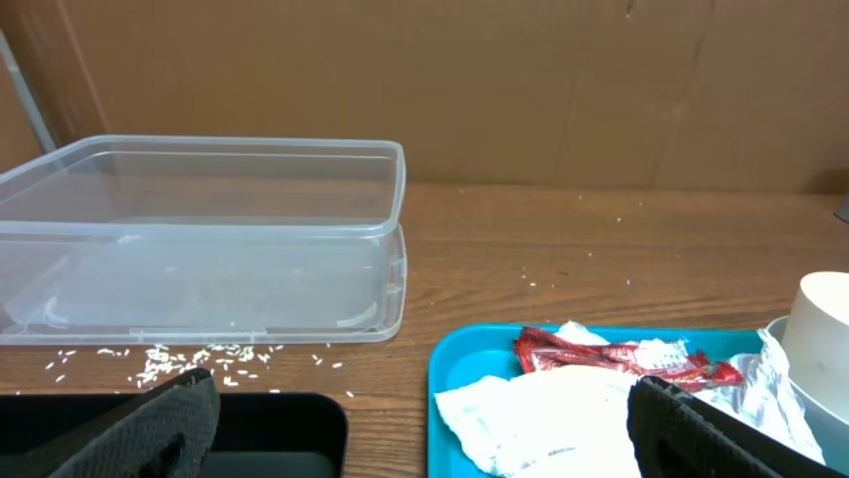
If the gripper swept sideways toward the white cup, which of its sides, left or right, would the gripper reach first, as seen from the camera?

Left.

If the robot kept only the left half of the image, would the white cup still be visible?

No.

